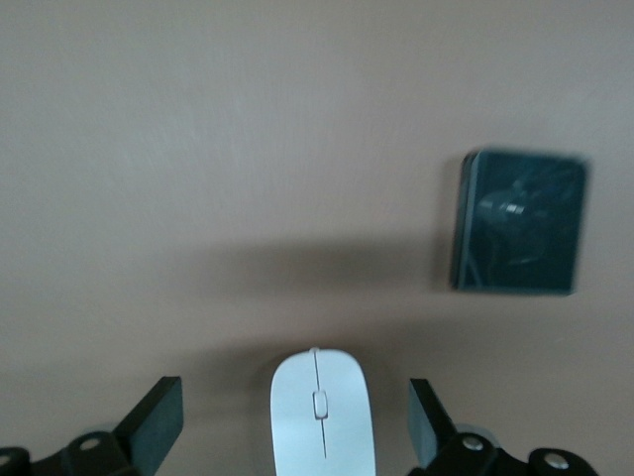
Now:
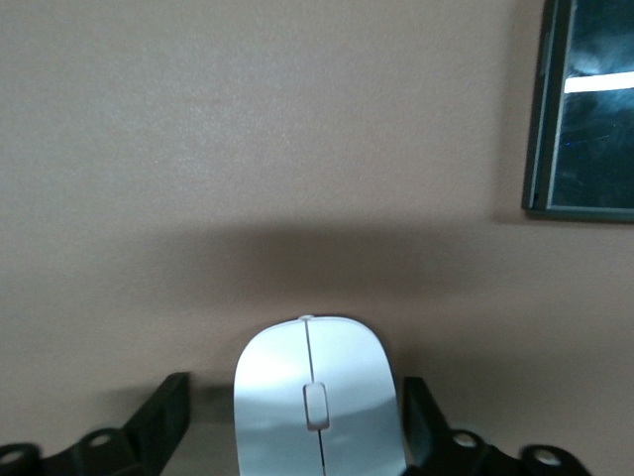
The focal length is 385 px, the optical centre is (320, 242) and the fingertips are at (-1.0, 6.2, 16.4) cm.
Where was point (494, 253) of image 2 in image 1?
[430, 310]
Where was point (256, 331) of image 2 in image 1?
[282, 358]
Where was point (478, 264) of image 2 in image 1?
[421, 316]
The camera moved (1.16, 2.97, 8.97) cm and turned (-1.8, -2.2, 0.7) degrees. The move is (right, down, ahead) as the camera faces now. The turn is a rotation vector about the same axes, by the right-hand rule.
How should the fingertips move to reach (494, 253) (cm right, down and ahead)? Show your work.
In image 1: (430, 310)
Lens distortion: small
Corrected for the turn = (430, 310) rotated by (1.8, 2.2, -0.7) degrees = (446, 297)
Shift in x = 446 - 494 = -48 px
Pixels from centre = 446 - 320 = 126 px
Depth = (focal length * move right - pixels from centre * move ahead) / shift = (385 * 1.16 - 126 * 8.97) / (-48) = (446.6 - 1130.22) / (-48) = -683.62 / (-48) = 14.2 cm
Right of the camera = (x - centre x) * depth / focal length = (494 - 320) * 14.2 / 385 = 6.4 cm
Down from the camera = (y - centre y) * depth / focal length = (253 - 242) * 14.2 / 385 = 0.4 cm
Offset = (right, down, depth) - fingertips = (6.4, 0.4, 14.2) - (-1.0, 6.2, 16.4) = (7.4, -5.8, -2.2) cm
Would closing now pinch that exact spot? no
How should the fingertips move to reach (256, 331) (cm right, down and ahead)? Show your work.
In image 1: (282, 358)
Lens distortion: small
Corrected for the turn = (282, 358) rotated by (1.8, 2.2, -0.7) degrees = (298, 345)
Shift in x = 298 - 256 = 42 px
Pixels from centre = 298 - 320 = -22 px
Depth = (focal length * move right - pixels from centre * move ahead) / shift = (385 * 1.16 - (-22) * 8.97) / 42 = (446.6 - (-197.34)) / 42 = 643.94 / 42 = 15.3 cm
Right of the camera = (x - centre x) * depth / focal length = (256 - 320) * 15.3 / 385 = -2.5 cm
Down from the camera = (y - centre y) * depth / focal length = (331 - 242) * 15.3 / 385 = 3.5 cm
Offset = (right, down, depth) - fingertips = (-2.5, 3.5, 15.3) - (-1.0, 6.2, 16.4) = (-1.5, -2.7, -1.1) cm
Would closing now pinch that exact spot? no
